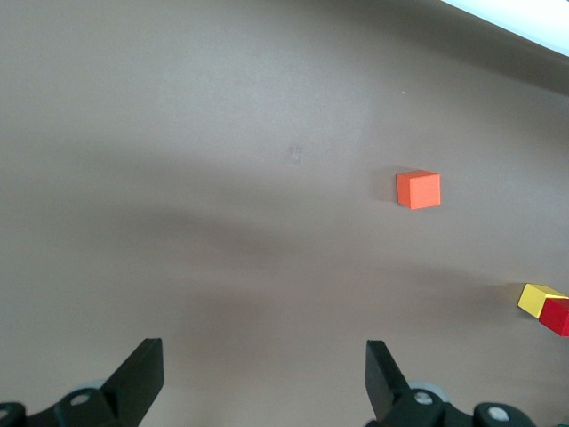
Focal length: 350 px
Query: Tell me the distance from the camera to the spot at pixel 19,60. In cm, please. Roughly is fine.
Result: 45
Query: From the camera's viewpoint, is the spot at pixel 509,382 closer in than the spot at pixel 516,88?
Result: no
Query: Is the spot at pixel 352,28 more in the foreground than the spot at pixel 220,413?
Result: yes
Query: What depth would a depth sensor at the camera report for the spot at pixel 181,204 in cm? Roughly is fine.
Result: 53
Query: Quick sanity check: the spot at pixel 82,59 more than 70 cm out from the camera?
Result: no
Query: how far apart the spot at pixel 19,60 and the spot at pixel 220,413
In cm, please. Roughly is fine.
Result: 64
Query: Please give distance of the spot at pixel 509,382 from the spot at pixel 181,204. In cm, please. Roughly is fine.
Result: 75
